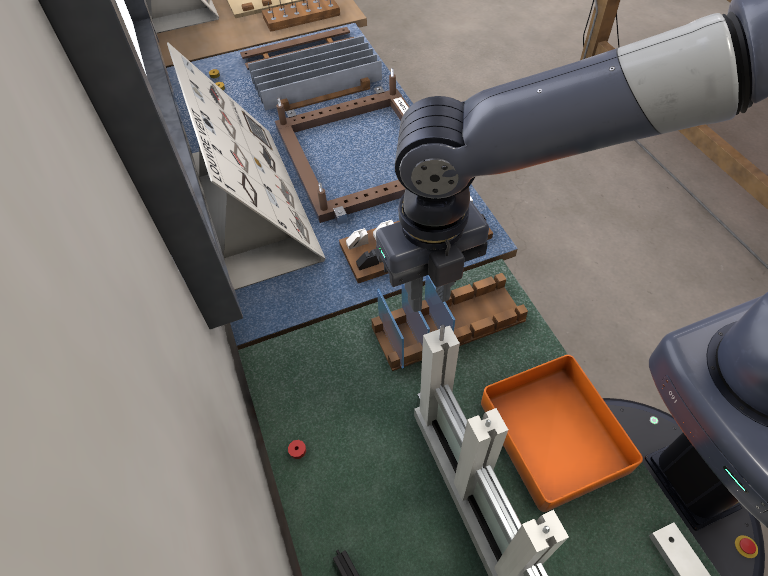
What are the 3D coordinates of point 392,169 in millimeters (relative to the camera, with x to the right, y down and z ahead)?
(19, -261, 1248)

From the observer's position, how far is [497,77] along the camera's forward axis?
2793 mm

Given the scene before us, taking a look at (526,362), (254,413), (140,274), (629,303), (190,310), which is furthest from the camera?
(629,303)

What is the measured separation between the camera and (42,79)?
366 mm

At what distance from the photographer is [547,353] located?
3.162 feet

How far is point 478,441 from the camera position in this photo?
61.9 cm

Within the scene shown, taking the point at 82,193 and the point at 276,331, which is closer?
the point at 82,193

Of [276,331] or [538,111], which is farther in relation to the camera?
[276,331]

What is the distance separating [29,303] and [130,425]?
0.10 m

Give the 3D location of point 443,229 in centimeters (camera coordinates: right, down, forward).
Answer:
(5.7, -5.6, 54.0)

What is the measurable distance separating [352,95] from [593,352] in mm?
1131

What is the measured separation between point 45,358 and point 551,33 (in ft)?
10.75

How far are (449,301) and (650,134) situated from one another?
599 millimetres

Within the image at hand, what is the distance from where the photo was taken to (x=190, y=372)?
540mm

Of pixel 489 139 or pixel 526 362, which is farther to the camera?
pixel 526 362

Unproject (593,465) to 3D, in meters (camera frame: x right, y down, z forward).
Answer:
(0.313, 0.265, 0.845)

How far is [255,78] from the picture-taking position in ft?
4.49

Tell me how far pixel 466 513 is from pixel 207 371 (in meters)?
0.41

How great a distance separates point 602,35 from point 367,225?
1967 mm

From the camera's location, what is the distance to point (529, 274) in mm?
2066

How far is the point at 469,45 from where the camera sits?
116.90 inches

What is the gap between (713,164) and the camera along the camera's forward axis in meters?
2.38

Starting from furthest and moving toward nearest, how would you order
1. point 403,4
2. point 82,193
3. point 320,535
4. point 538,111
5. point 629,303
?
point 403,4 > point 629,303 > point 320,535 > point 538,111 > point 82,193
